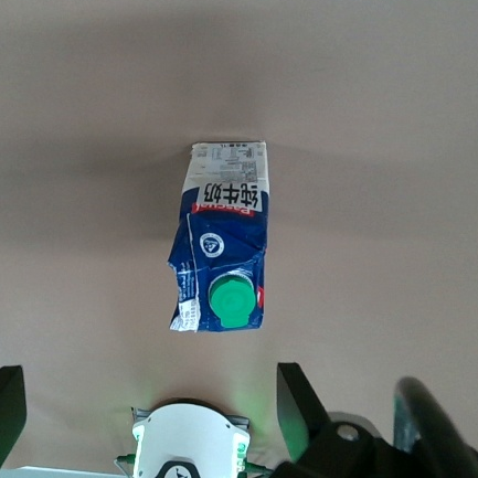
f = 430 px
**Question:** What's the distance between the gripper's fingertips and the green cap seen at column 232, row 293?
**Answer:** approximately 13.5 centimeters

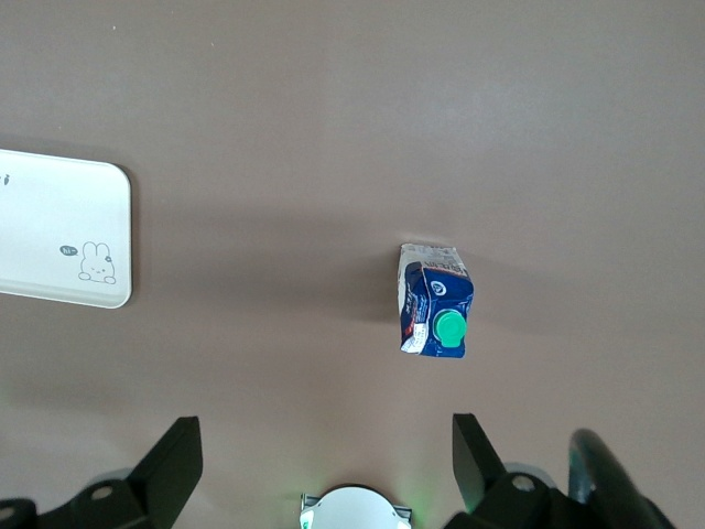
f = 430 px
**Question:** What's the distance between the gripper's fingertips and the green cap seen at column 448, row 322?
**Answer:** approximately 27.3 centimeters

